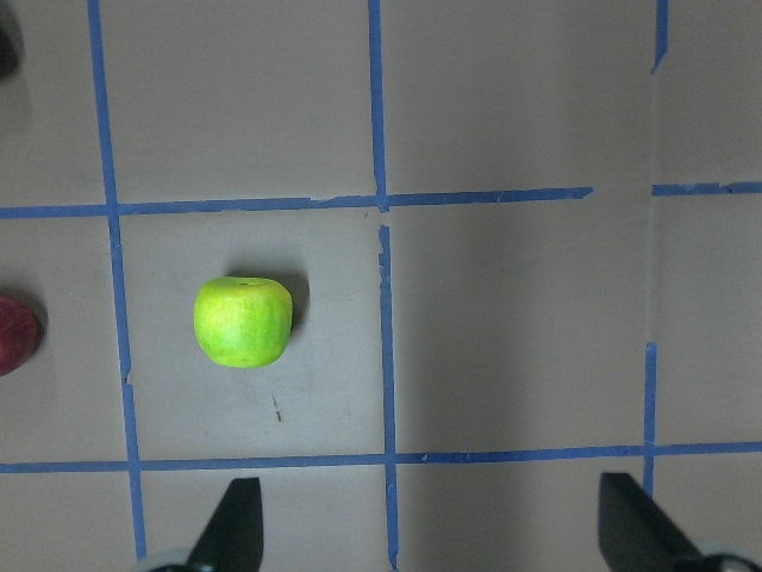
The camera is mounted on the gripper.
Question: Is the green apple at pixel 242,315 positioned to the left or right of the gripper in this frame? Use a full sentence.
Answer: Relative to my fingers, the green apple at pixel 242,315 is on my left.

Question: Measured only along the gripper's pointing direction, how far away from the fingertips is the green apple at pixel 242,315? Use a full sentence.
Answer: The remaining forward travel before the fingers are even with the green apple at pixel 242,315 is 263 millimeters.

